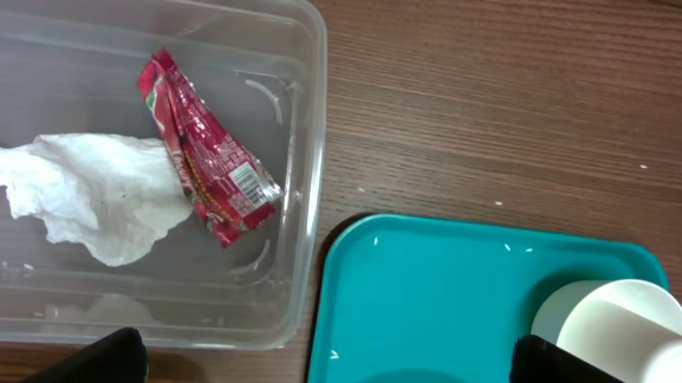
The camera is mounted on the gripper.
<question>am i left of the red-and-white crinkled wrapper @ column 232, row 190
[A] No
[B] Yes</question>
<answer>[A]</answer>
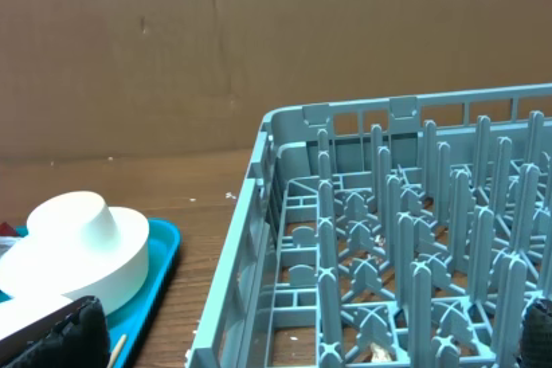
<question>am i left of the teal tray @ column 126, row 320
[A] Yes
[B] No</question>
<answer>[B]</answer>
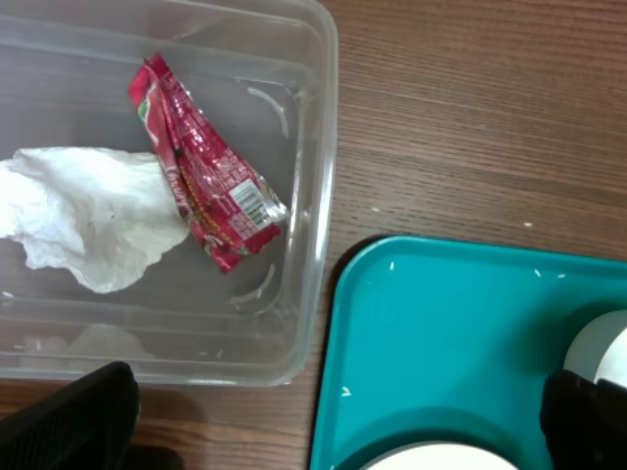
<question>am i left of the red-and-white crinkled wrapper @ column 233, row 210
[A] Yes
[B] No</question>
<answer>[B]</answer>
